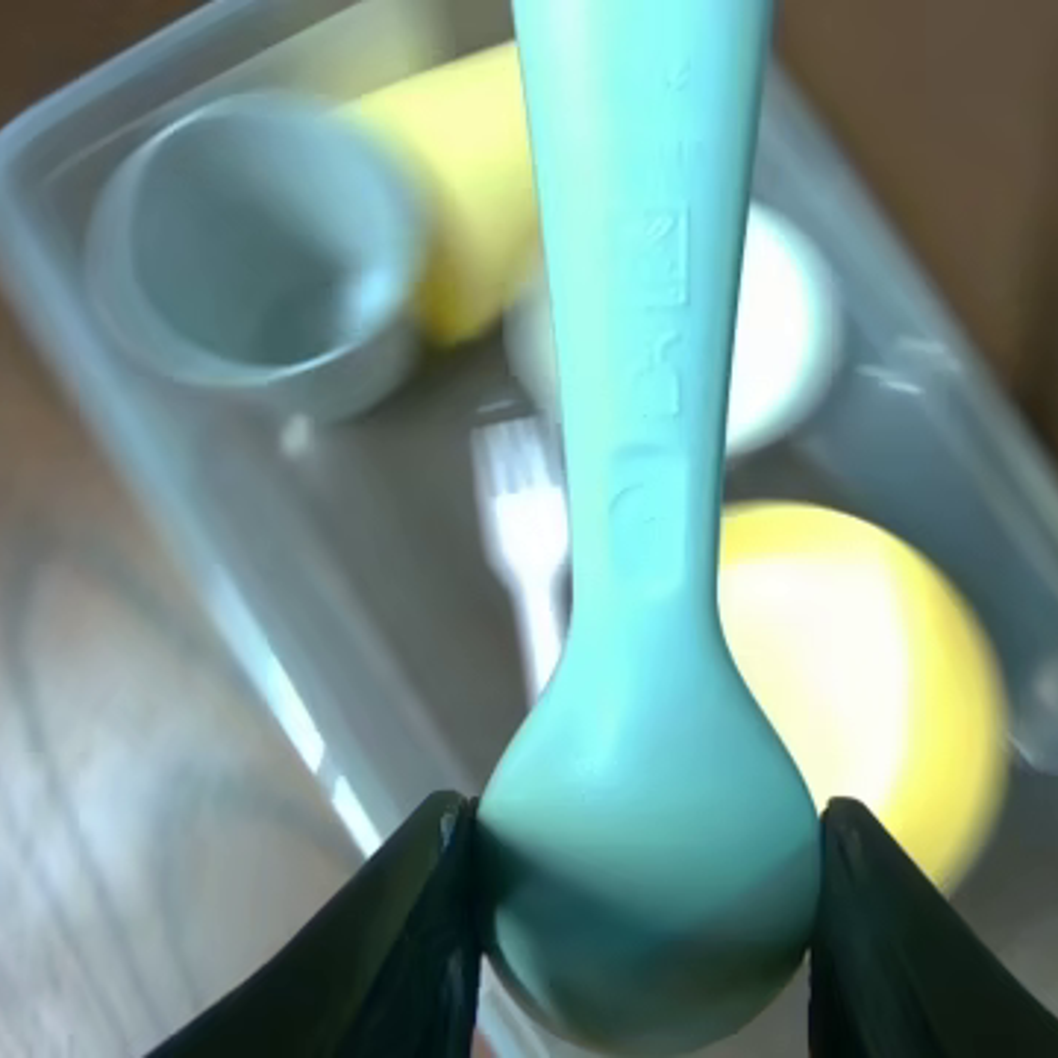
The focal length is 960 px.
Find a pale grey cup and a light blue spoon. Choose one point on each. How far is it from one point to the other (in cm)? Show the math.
Pale grey cup: at (254, 230), depth ≈ 26.3 cm
Light blue spoon: at (648, 806), depth ≈ 8.1 cm
Offset in the image plane ≈ 15.0 cm
Depth offset = 26.3 - 8.1 = 18.2 cm
Total distance = √(offset in the image plane² + depth offset²) = √(15.0² + 18.2²) = 23.6 cm
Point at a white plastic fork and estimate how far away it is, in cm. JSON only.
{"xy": [515, 465], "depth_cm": 32.6}
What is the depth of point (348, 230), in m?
0.265
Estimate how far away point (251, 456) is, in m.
0.320
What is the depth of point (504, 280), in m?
0.283
